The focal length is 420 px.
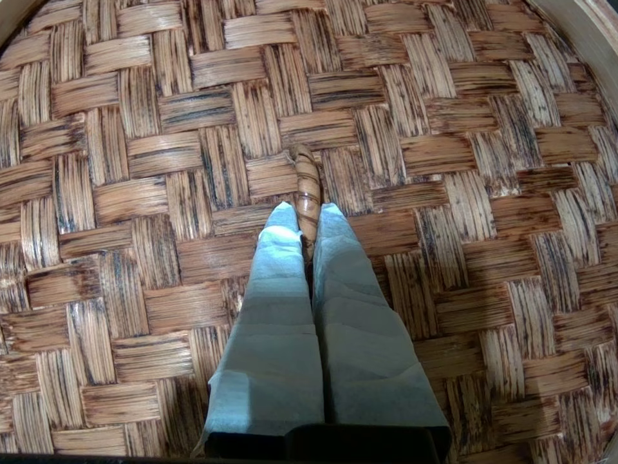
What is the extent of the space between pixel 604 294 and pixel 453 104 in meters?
0.082

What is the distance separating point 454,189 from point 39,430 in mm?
157

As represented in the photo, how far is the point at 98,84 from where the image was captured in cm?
14.1

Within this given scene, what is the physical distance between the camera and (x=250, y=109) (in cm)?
14.0

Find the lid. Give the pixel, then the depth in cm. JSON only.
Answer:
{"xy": [126, 193], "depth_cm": 13.3}

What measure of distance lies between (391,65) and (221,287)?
0.315 ft

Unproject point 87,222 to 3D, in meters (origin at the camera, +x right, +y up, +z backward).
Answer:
(-0.073, 0.003, -0.132)

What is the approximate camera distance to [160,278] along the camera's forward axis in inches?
5.10

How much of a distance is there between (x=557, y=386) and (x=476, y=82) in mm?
106

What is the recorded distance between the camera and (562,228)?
0.149 metres

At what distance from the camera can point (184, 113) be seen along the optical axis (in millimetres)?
139

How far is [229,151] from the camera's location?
0.137 m

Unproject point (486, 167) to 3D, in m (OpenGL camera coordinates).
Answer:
(0.059, 0.022, -0.147)

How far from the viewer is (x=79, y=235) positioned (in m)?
0.131

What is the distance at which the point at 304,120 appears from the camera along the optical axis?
14.1 centimetres
